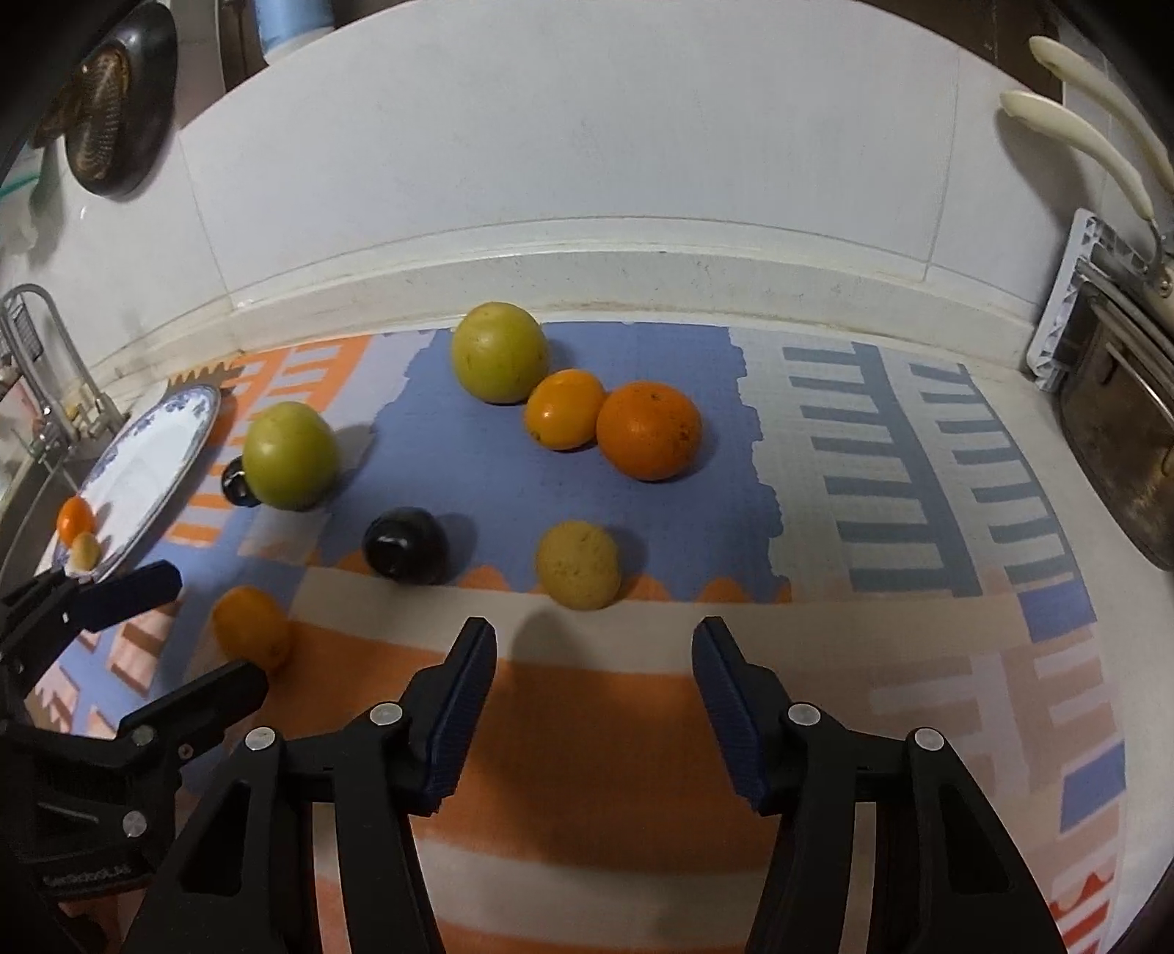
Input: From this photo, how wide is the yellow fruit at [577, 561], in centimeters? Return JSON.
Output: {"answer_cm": 2.6}
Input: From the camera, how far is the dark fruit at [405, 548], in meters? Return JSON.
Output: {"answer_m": 0.141}
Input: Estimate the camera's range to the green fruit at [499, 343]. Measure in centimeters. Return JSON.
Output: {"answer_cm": 19.1}
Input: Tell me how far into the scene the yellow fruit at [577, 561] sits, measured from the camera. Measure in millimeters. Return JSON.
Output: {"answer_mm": 134}
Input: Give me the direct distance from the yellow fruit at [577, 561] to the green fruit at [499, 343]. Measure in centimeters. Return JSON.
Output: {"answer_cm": 11.3}
